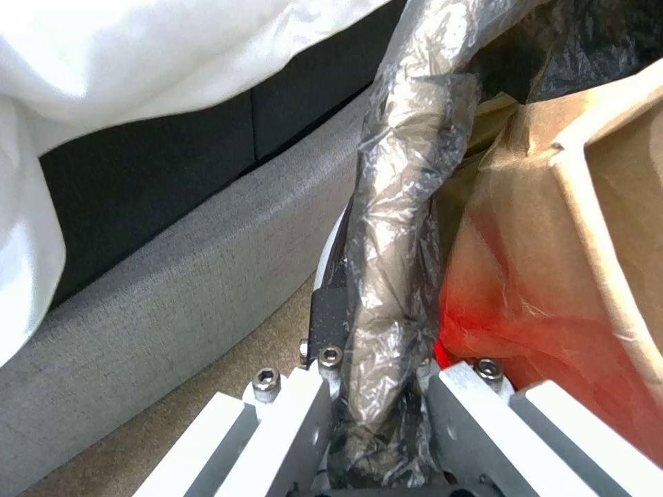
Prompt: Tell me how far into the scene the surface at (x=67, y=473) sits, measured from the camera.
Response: 38.0cm

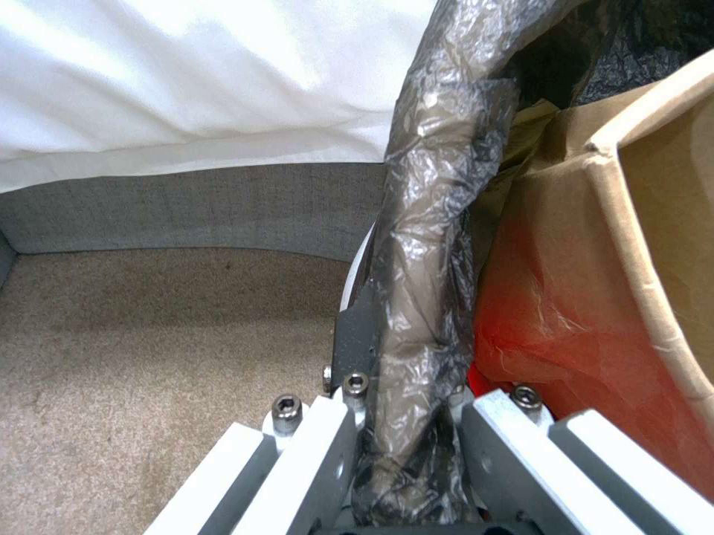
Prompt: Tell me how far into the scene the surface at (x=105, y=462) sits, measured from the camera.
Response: 45.6cm

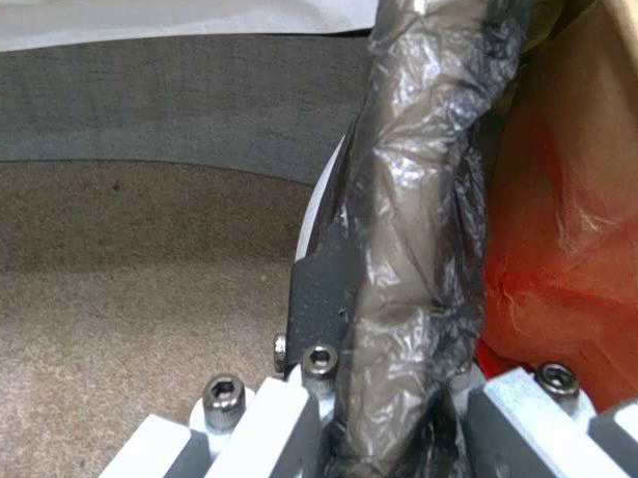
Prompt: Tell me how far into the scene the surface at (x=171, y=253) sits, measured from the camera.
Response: 56.4cm

